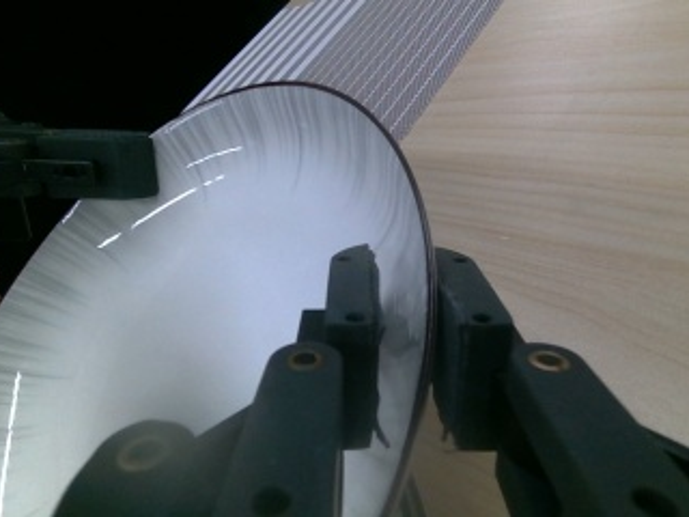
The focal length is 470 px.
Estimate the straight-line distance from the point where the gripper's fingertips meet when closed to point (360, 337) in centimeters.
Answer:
4.1

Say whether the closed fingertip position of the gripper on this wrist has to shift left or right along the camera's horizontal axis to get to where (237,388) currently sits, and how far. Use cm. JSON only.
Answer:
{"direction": "left", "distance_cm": 4.8}

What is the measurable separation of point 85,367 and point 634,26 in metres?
0.278

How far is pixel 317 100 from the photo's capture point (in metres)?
0.143

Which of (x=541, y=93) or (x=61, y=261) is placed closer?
(x=61, y=261)

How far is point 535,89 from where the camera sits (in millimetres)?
217

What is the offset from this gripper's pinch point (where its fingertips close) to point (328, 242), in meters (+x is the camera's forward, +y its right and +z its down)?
(0.041, -0.017, -0.011)

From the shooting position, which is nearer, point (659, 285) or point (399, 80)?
point (659, 285)

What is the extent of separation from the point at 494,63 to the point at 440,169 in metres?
0.079

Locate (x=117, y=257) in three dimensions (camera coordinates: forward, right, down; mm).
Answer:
(195, -93, 0)

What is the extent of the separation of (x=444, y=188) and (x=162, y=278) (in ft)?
0.411

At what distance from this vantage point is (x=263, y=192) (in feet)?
0.575

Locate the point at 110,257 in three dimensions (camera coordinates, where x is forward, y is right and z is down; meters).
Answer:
(0.195, -0.096, 0.000)

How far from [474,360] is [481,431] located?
0.012 m

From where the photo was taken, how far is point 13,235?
0.687 ft

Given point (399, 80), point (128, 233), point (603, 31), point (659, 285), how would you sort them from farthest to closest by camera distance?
point (399, 80) → point (603, 31) → point (128, 233) → point (659, 285)

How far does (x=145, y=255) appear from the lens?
19.4cm

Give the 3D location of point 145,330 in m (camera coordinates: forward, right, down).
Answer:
(0.185, -0.078, 0.028)

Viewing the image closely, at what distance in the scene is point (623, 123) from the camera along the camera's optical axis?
17.8 centimetres

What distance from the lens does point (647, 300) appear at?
0.439 ft

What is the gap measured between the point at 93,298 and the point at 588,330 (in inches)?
7.17

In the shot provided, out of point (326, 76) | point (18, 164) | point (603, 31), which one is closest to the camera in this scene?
point (18, 164)

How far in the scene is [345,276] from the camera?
8.6 centimetres

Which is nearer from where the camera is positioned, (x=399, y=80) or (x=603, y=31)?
(x=603, y=31)

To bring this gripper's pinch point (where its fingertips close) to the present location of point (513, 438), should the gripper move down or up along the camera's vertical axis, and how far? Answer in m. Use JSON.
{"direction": "down", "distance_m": 0.020}

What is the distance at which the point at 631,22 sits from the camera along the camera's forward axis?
0.212 metres

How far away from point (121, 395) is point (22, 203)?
0.309 feet
